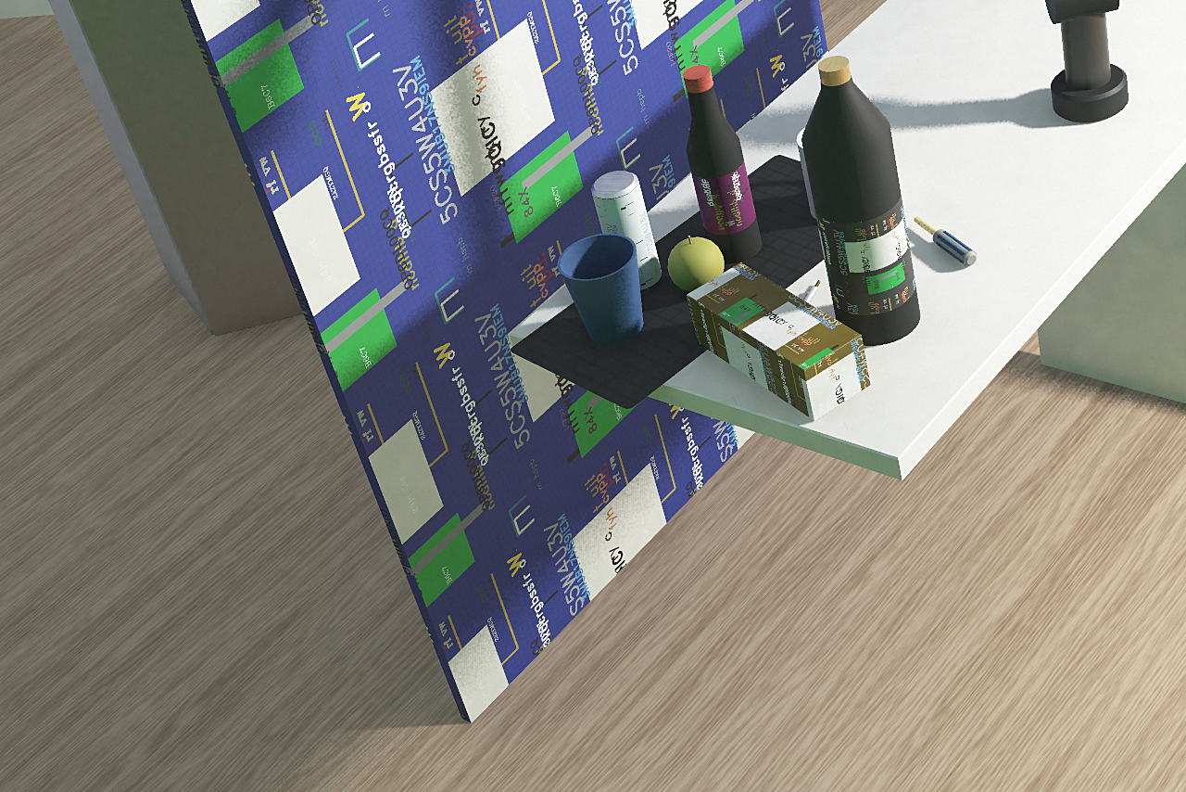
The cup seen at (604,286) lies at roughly 2.13 m from the camera.
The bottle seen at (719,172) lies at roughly 2.18 m from the camera.
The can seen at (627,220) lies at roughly 2.19 m from the camera.
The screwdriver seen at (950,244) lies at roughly 2.16 m from the camera.
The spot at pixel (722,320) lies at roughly 2.07 m from the camera.
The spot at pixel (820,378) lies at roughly 1.98 m from the camera.
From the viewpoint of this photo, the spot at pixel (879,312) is 2.05 m away.
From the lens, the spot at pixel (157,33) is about 3.55 m away.
